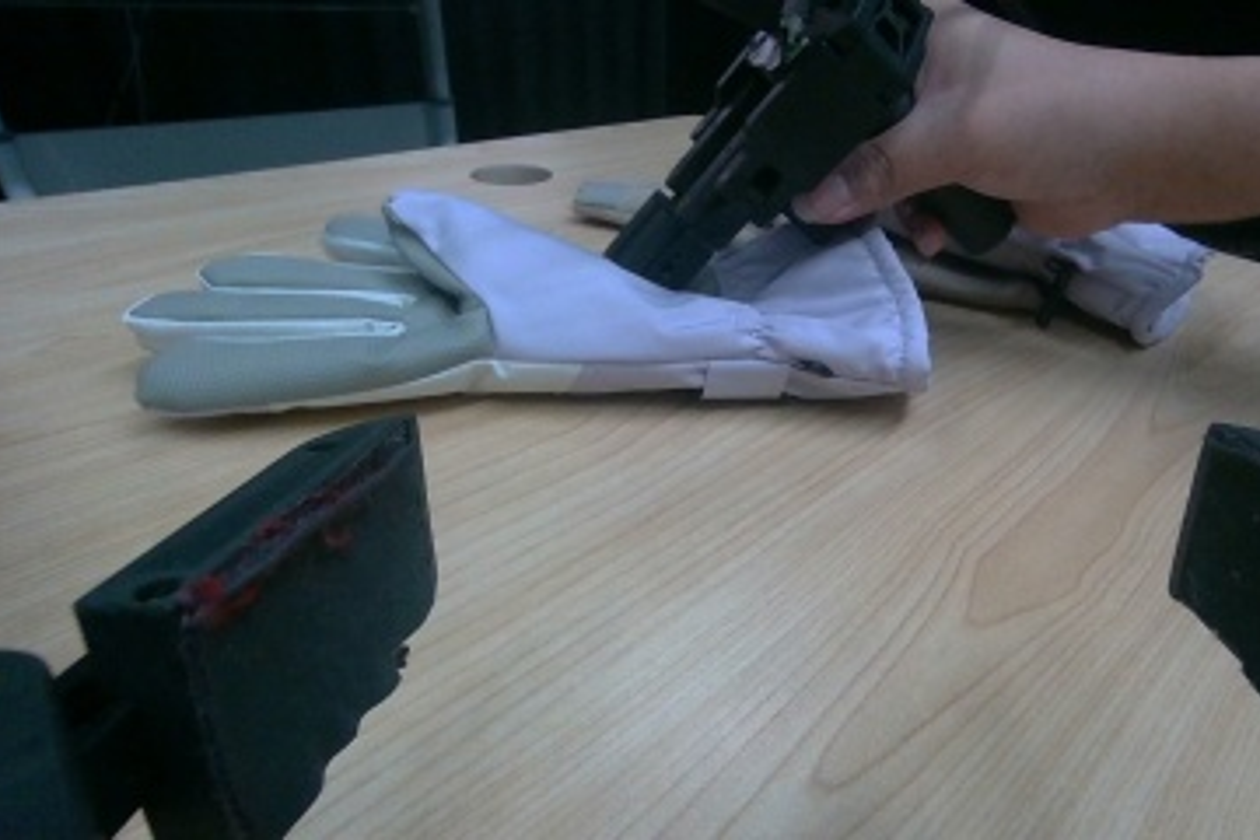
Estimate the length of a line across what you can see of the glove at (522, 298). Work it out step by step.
Actual size ≈ 25.1 cm
Endpoints: (130, 309), (911, 288)
Apparent size = √((911 − 130)² + (309 − 288)²) = 781 px
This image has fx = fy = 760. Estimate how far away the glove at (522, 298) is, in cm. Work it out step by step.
Depth = focal length × actual size ÷ apparent size = 760 × 25.1 ÷ 781 = 24.4 cm
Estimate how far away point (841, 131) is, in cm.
22.9
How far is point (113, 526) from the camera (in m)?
0.19
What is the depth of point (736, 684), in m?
0.16
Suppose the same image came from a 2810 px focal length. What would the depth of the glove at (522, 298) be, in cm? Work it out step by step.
Depth = focal length × actual size ÷ apparent size = 2810 × 25.1 ÷ 781 = 90.3 cm
